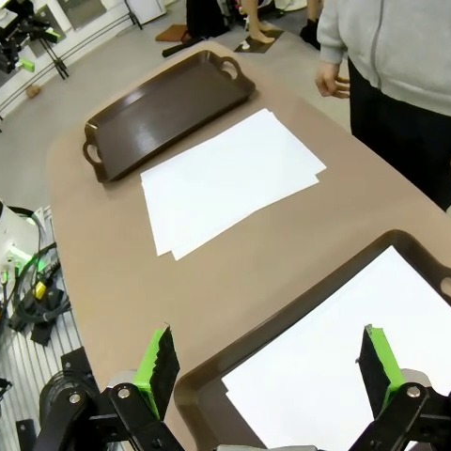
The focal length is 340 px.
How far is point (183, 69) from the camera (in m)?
0.821
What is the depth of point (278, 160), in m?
0.596
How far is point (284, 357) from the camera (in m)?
0.423
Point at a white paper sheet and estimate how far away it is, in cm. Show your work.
Location: (199, 193)
Opposite edges: (150, 221), (297, 140)
Span in pixels = √((297 - 150)² + (221 - 140)²) = 168 px
Physical span ≈ 30.9 cm
Depth = focal length × physical span / span in pixels = 340 × 30.9 / 168 = 62.5 cm
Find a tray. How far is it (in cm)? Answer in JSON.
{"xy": [205, 85], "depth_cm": 76.2}
